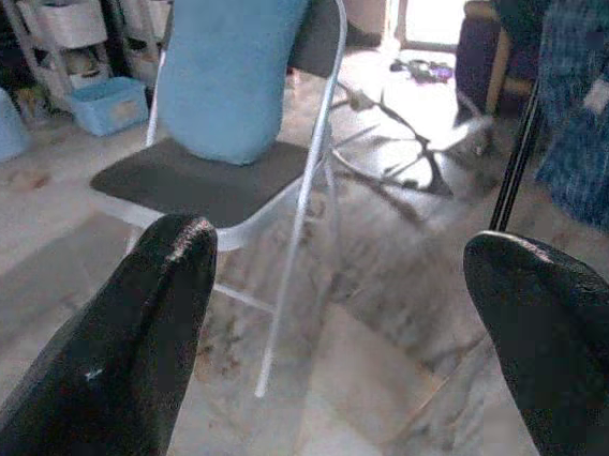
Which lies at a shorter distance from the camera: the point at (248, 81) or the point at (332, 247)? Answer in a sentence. Checking the point at (248, 81) against the point at (332, 247), the one with less depth is the point at (248, 81).
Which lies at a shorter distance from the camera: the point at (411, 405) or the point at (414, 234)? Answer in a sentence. Checking the point at (411, 405) against the point at (414, 234), the one with less depth is the point at (411, 405).
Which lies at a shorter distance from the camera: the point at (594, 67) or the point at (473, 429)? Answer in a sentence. Checking the point at (594, 67) against the point at (473, 429), the one with less depth is the point at (594, 67).
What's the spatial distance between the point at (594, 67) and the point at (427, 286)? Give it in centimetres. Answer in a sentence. The straight-line distance between the point at (594, 67) and the point at (427, 286) is 69.9 cm.
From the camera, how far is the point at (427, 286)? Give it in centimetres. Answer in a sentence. Measured from the camera, the point at (427, 286) is 113.5 cm away.
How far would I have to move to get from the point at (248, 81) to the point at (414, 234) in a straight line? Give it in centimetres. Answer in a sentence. The distance of the point at (248, 81) from the point at (414, 234) is about 72.1 cm.
